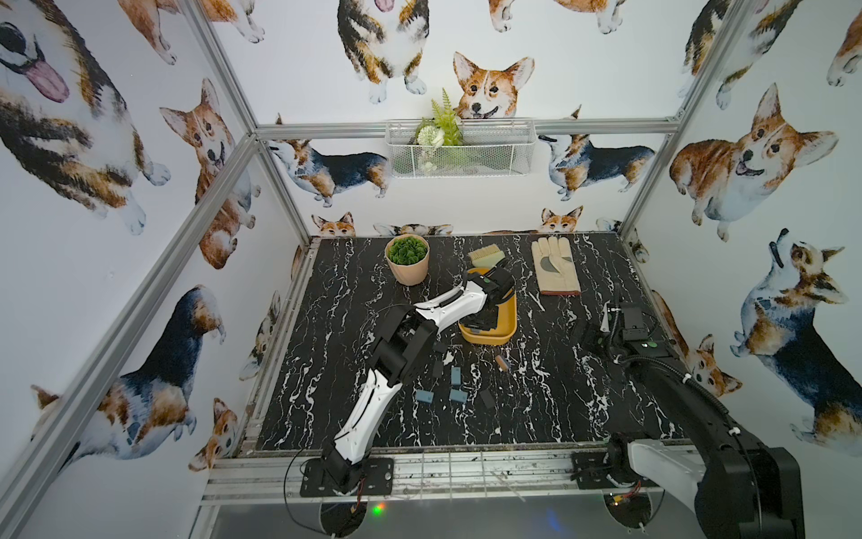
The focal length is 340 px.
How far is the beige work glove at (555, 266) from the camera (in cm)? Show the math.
Edge pixels: (537, 270), (573, 263)
True span ≈ 12.9 cm
Span in pixels = √((573 − 537)² + (270 − 263)²) = 37 px
Depth = focal length × true span / span in pixels = 340 × 12.9 / 37 = 118.5 cm
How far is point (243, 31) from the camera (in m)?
0.775
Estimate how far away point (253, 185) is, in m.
0.948
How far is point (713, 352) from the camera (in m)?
0.884
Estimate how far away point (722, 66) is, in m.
0.815
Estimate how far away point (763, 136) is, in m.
0.730
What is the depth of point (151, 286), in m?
0.585
